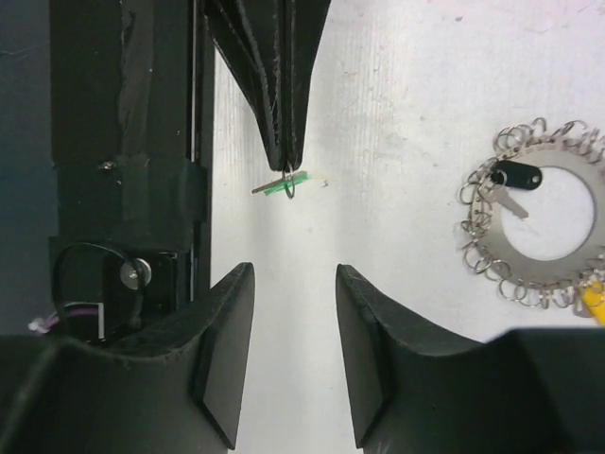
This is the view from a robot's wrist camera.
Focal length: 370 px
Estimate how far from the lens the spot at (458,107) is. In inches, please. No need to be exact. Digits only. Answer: 13
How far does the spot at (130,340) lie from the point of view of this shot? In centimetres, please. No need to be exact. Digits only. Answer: 7
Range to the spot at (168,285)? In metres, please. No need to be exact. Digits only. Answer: 0.35
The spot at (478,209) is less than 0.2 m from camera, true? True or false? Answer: false
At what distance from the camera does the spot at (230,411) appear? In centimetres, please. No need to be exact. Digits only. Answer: 11
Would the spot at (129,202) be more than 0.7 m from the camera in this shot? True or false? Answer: false
